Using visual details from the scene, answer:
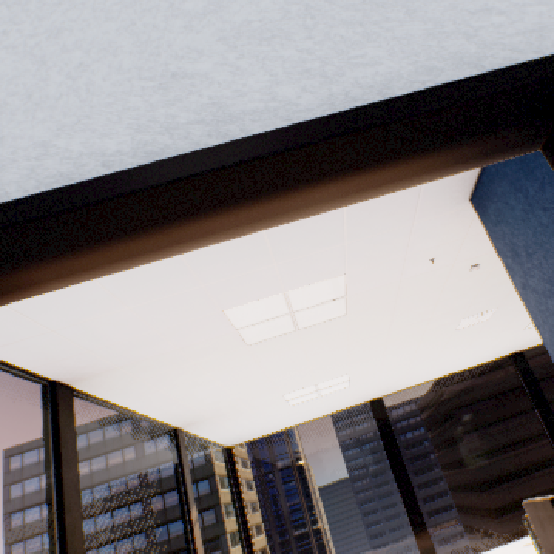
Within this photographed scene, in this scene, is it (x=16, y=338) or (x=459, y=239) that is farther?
(x=459, y=239)

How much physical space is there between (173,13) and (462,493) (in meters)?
82.0

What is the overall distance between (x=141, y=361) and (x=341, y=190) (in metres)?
3.66

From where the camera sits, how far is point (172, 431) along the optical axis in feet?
22.7

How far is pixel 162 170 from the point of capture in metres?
0.89

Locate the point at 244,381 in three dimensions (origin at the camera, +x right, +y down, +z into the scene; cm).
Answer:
(-34, 120, 585)

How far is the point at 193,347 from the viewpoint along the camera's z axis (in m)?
4.40

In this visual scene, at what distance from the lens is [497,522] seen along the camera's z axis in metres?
57.0

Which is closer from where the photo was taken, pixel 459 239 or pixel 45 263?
pixel 45 263

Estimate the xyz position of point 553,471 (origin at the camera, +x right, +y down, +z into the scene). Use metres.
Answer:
(33.63, 23.50, 57.57)

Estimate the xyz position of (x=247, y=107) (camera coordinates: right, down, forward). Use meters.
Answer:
(-0.05, -0.33, 0.96)

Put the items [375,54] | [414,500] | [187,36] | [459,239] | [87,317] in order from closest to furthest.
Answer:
[375,54] < [187,36] < [87,317] < [459,239] < [414,500]

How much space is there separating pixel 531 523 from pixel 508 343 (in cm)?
322

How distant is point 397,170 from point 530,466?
226 feet

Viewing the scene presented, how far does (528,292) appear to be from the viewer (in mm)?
2796

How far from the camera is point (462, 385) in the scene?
207 ft

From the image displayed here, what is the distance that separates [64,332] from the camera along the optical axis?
348 cm

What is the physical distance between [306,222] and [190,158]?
2.11 metres

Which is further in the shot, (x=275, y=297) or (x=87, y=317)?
(x=275, y=297)

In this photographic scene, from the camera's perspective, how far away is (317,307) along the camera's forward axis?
4.32 m

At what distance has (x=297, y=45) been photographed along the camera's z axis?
1011mm

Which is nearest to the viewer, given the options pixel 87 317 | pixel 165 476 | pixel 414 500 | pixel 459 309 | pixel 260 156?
pixel 260 156

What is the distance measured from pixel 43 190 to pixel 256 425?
26.4 feet
